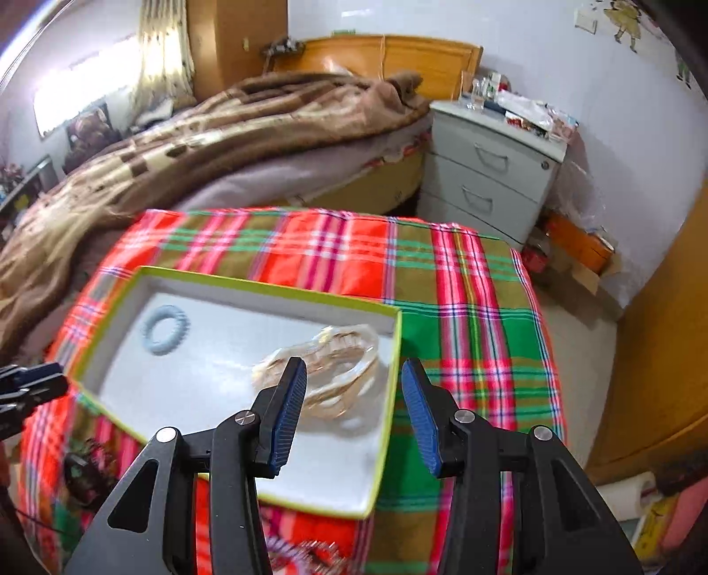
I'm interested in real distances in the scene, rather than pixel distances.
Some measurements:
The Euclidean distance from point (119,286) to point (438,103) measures 0.857 m.
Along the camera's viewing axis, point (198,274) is 0.229 m out.
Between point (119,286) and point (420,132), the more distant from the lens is point (420,132).
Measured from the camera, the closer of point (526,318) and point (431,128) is point (526,318).
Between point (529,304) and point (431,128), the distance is 0.669 m.
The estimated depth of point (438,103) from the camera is 0.617 m.
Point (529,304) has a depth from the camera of 0.250 m.
